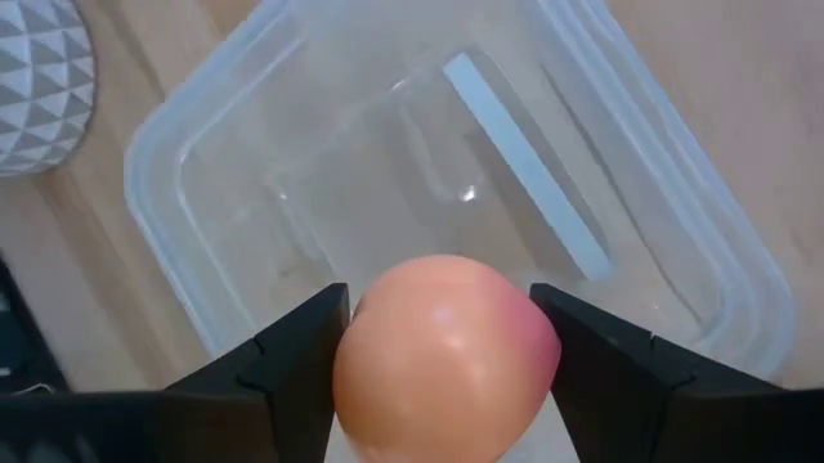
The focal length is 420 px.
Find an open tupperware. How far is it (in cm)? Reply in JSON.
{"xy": [425, 180], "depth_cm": 19.5}
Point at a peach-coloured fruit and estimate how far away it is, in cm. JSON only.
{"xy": [443, 354], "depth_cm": 8.0}
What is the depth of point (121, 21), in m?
0.24
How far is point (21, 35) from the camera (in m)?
0.21
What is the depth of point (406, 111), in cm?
19.3
